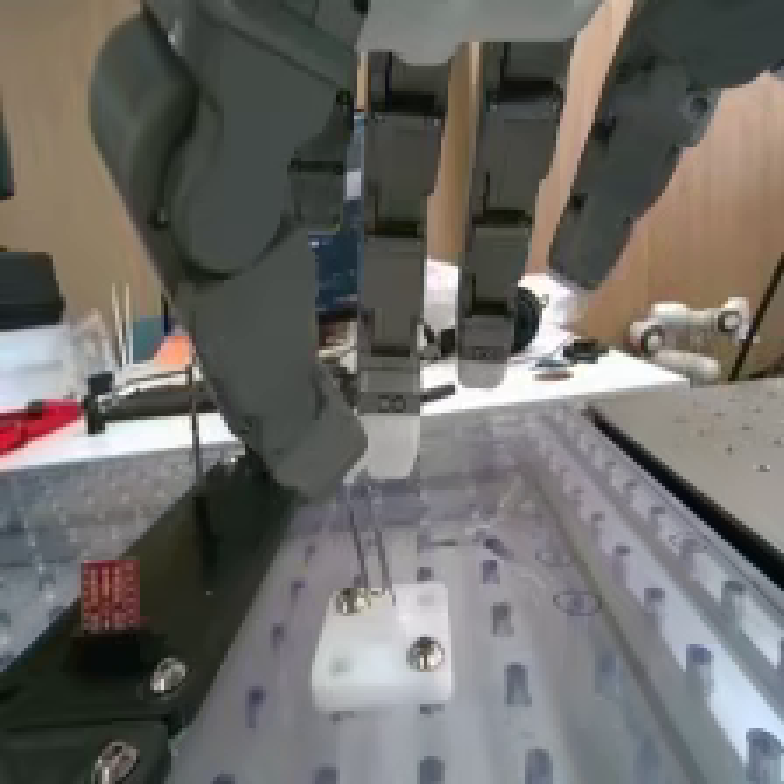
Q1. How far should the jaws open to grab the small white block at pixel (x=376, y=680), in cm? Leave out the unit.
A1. 3.9

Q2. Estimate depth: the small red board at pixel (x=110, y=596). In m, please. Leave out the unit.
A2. 0.154

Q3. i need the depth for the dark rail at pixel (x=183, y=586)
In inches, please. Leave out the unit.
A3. 7.2

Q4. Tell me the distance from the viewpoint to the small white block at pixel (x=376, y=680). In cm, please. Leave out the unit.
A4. 13.0

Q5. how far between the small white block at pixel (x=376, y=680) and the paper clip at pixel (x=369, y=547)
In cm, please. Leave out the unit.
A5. 7.8

